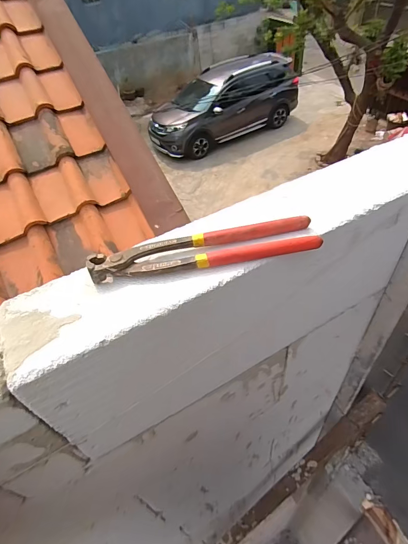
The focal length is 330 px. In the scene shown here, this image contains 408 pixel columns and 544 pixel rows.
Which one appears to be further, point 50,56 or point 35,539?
point 50,56

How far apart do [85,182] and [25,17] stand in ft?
2.773

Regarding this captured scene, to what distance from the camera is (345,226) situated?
34.1cm

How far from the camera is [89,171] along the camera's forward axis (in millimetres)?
1233

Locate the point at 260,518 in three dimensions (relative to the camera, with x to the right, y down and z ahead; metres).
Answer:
(0.174, 0.747, 1.008)

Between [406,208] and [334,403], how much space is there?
63.1cm

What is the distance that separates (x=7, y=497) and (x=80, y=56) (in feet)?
4.933

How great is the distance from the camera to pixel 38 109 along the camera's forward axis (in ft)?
4.009

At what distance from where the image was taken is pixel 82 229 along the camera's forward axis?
113.7 cm

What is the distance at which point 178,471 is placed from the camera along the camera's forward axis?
22.67 inches

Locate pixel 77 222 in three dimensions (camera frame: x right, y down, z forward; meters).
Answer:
(-0.436, -0.172, 1.138)

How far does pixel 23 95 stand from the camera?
1.230 m

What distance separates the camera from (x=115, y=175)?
1.219 meters

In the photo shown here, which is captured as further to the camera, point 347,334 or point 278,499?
point 278,499

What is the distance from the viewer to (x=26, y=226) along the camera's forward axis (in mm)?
1093

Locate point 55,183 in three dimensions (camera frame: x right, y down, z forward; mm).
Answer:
(-521, -312, 1154)

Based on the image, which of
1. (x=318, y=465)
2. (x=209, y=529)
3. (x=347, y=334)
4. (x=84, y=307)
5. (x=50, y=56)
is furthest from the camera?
(x=50, y=56)

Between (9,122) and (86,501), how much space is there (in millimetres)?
1252

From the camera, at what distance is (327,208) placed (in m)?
0.353

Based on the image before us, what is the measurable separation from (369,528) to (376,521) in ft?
0.141

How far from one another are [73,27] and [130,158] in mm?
683

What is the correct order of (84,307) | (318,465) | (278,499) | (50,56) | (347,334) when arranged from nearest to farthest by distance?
(84,307) → (347,334) → (318,465) → (278,499) → (50,56)
